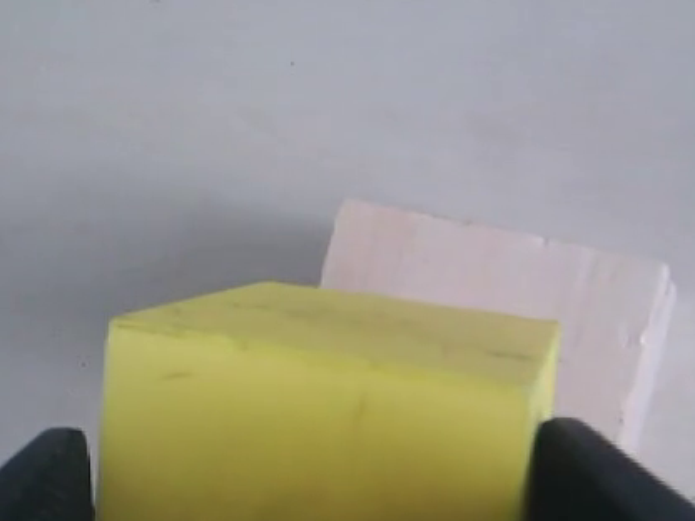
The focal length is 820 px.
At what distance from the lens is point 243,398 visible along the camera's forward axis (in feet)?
0.368

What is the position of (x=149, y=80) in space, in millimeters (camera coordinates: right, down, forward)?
(-84, -76, 344)

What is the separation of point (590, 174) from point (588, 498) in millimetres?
185

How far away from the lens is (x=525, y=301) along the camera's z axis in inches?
7.67

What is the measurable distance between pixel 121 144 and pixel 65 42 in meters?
0.060

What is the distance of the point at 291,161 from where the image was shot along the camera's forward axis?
1.028 ft

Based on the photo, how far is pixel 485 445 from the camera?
0.344ft

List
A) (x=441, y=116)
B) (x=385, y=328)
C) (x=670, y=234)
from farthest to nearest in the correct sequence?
(x=441, y=116)
(x=670, y=234)
(x=385, y=328)

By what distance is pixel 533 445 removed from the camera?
116 mm

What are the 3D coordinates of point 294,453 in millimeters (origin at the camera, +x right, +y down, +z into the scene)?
(-7, 26, 111)

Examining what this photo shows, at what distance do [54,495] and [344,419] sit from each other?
38mm

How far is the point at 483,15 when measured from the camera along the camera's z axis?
0.290m

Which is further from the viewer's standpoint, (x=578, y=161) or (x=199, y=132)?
(x=199, y=132)

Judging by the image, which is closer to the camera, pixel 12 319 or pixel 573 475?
pixel 573 475

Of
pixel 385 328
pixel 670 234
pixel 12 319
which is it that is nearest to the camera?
pixel 385 328

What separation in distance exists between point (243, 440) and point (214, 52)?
0.249 meters

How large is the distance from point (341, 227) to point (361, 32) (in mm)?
119

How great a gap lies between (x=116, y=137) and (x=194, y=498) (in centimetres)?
25.9

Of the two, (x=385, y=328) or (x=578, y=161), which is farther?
(x=578, y=161)

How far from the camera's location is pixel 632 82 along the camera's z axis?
0.268 metres

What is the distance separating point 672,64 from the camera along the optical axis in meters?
0.264

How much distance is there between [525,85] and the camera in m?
0.281

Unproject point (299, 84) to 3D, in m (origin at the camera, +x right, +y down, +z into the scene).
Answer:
(-0.018, -0.068, 0.315)
